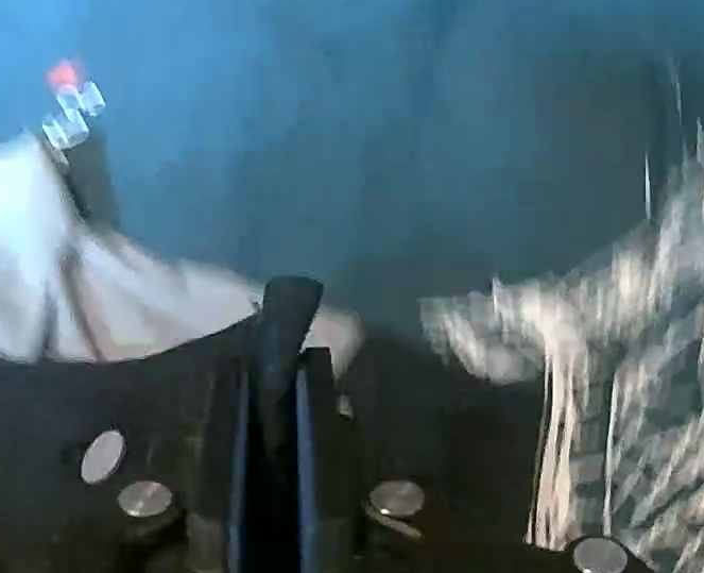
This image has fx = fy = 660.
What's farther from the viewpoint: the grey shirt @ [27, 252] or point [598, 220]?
grey shirt @ [27, 252]

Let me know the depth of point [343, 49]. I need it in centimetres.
33.1

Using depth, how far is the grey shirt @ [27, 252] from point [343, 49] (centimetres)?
19.2

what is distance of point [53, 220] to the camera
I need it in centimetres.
27.8

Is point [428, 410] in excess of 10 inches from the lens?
No

